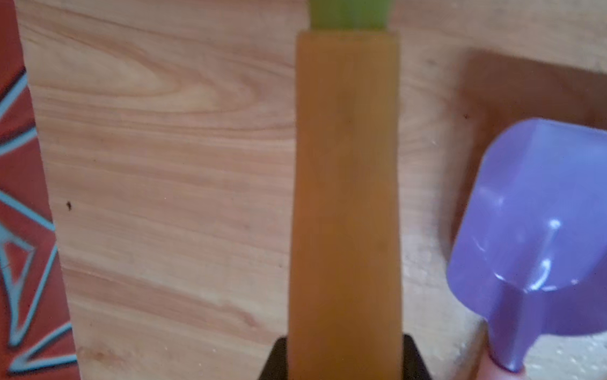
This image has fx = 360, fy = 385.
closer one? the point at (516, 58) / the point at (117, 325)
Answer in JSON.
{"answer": "point at (516, 58)"}
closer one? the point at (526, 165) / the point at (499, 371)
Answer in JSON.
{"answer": "point at (526, 165)"}
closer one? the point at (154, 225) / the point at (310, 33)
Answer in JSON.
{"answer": "point at (310, 33)"}
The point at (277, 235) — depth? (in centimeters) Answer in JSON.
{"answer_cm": 17.7}
